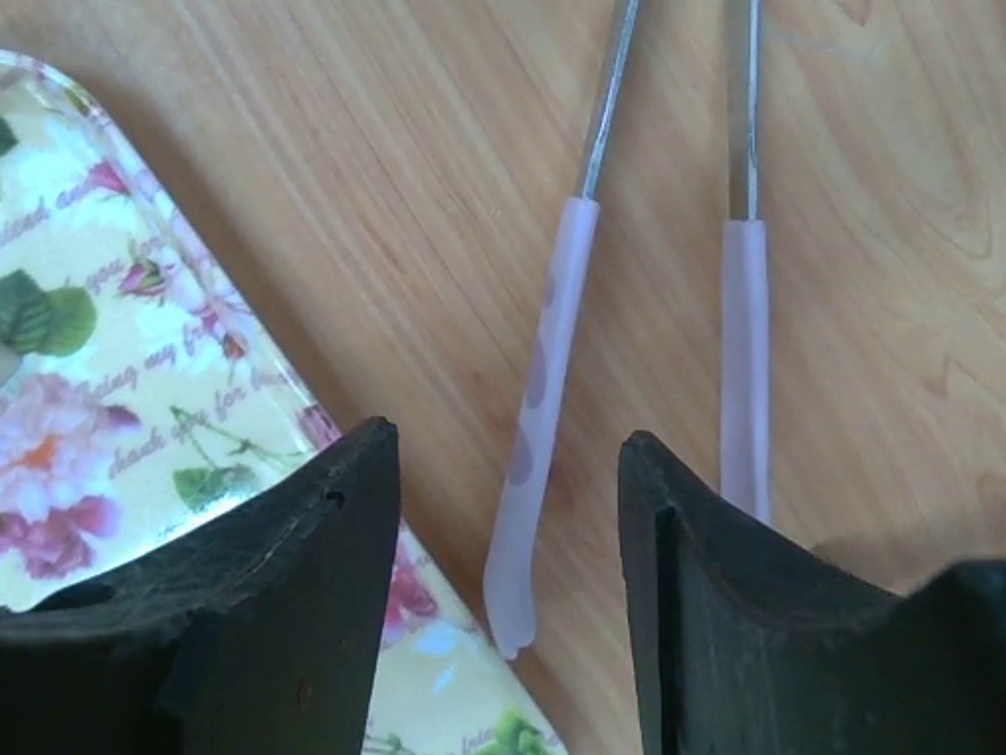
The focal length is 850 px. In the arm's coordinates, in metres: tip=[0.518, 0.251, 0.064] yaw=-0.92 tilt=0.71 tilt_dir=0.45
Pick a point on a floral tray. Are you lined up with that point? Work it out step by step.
Floral tray: at (105, 442)
Going straight down, the gripper lands at: (482, 383)
Error right in the image ≈ -0.081 m
Error up in the image ≈ -0.009 m
Image right, in the arm's axes = (cos(yaw), sin(yaw)) = (cos(-0.92), sin(-0.92)) = (0.606, -0.796)
Image up, in the arm's axes = (-sin(yaw), cos(yaw)) = (0.796, 0.606)
Move = error right × image right + error up × image up = -0.081 × (0.606, -0.796) + (-0.009) × (0.796, 0.606) = (-0.056, 0.059) m
New position = tip + move = (0.518, 0.251) + (-0.056, 0.059) = (0.462, 0.310) m
Distance to move = √((-0.056)² + 0.059²) = 0.081 m
Lined up (within 0.02 m)? 0.081 ≥ 0.02, so no
